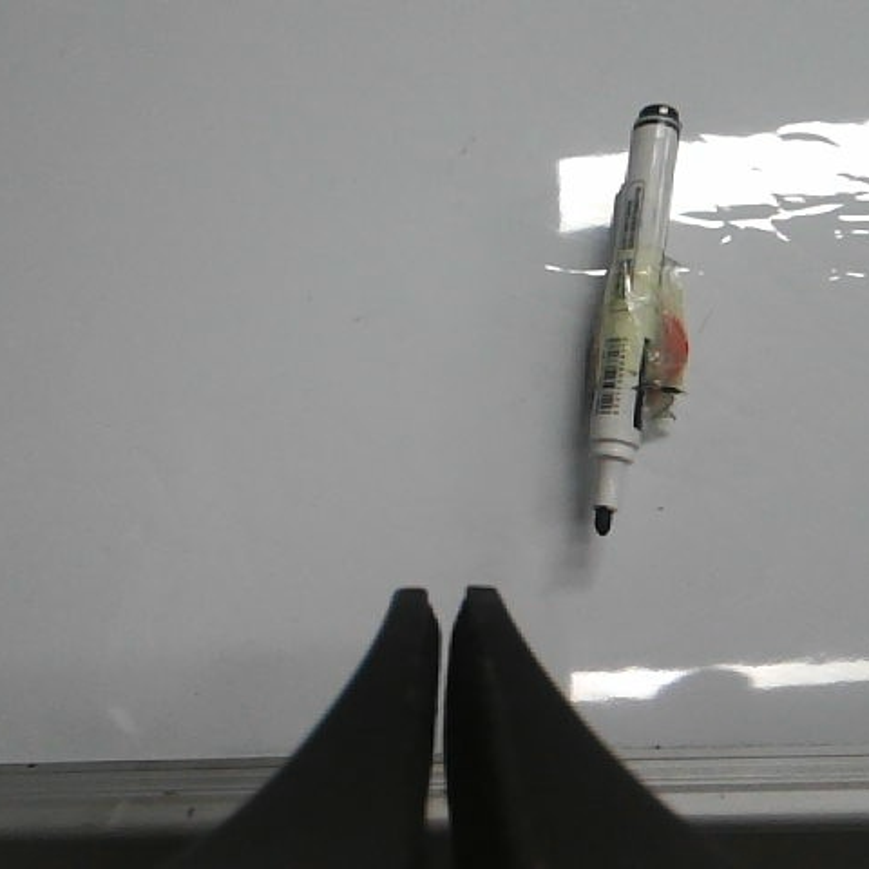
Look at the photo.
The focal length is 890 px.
1. How far into the scene is the whiteboard, counting from the camera?
298 mm
2. How far into the scene is the marker, counting from the camera?
260 mm
3. Length of the marker?
133 mm
4. Is the marker small enough across to fit a 30 mm opening?
yes
